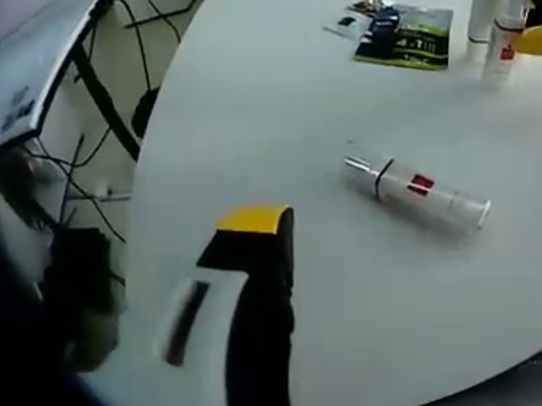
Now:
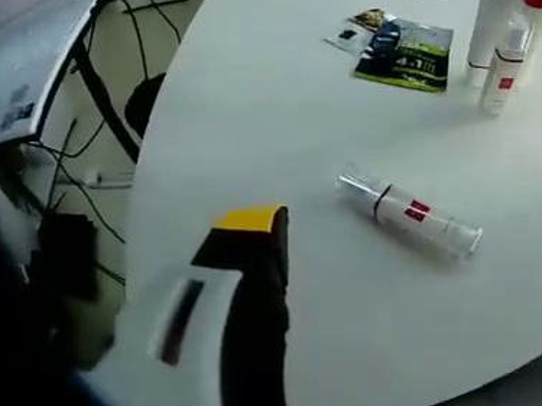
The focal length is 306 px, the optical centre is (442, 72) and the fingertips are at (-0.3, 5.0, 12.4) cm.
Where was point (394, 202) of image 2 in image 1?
[395, 180]
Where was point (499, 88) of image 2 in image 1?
[500, 60]
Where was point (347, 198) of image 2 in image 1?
[348, 178]
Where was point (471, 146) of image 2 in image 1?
[475, 119]
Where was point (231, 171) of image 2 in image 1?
[233, 162]
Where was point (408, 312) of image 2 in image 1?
[415, 295]
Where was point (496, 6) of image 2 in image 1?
out of view
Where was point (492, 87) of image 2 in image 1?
[493, 59]
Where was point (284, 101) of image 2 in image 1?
[284, 89]
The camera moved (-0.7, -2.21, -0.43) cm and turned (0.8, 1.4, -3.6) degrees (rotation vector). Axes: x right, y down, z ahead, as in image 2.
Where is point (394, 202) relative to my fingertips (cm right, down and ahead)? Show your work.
Same point in image 1: (395, 180)
Lens distortion: too large to triangulate
Depth ≈ 21.8 cm
Right of the camera ≈ -3.6 cm
Down from the camera ≈ 10.0 cm
From the fingertips = (right, down, depth) − fingertips = (-3.6, 10.0, 21.8) − (-0.3, 5.0, 12.4) = (-3.3, 5.0, 9.4) cm
Is that point where the fingertips would close? no
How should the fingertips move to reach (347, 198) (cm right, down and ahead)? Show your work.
Same point in image 1: (348, 178)
Lens distortion: too large to triangulate
Depth ≈ 24.0 cm
Right of the camera ≈ -8.2 cm
Down from the camera ≈ 10.9 cm
From the fingertips = (right, down, depth) − fingertips = (-8.2, 10.9, 24.0) − (-0.3, 5.0, 12.4) = (-7.9, 5.9, 11.6) cm
Is that point where the fingertips would close? no
